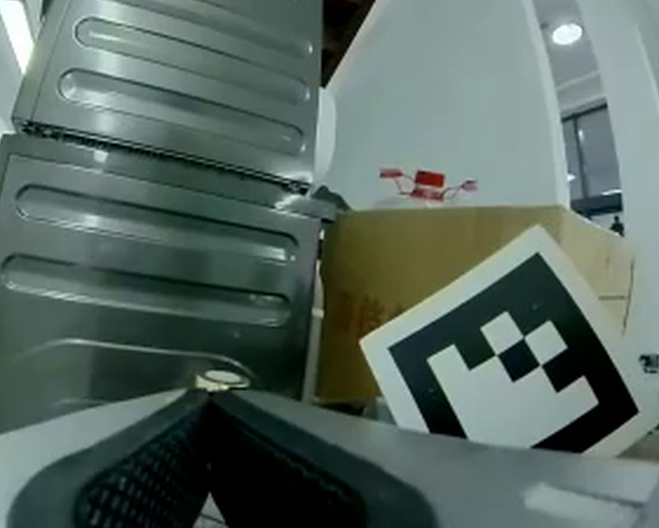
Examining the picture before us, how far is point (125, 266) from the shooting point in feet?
1.311

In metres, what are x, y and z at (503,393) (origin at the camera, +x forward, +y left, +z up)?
(0.104, -0.051, -0.037)

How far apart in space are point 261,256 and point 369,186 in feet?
4.059

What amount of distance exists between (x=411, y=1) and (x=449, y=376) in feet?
6.218

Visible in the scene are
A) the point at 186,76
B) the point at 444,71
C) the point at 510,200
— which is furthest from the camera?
the point at 444,71

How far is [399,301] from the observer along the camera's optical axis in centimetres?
69.2

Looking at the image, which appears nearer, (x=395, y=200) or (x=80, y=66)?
(x=80, y=66)

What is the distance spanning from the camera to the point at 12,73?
208.3 centimetres

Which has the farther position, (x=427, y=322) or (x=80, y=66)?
(x=80, y=66)

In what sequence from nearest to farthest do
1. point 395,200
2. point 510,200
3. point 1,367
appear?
point 1,367 < point 395,200 < point 510,200

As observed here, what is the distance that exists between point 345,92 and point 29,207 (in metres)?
1.854

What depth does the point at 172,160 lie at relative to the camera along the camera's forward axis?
0.437 metres

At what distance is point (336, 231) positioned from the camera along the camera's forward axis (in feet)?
2.893

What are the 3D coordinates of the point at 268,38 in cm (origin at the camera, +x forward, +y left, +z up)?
(51.7, 8.0, 37.3)

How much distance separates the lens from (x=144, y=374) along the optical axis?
41.7 cm

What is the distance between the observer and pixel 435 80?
54.41 inches

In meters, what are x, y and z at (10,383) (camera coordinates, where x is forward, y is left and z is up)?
(0.313, 0.375, -0.168)

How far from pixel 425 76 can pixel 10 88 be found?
12.083 feet

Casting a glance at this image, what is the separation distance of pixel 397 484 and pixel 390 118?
1692 millimetres

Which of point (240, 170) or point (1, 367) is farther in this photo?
point (240, 170)

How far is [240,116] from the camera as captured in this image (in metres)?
0.490

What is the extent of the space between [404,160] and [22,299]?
1446mm

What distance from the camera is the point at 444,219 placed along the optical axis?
63.5 centimetres
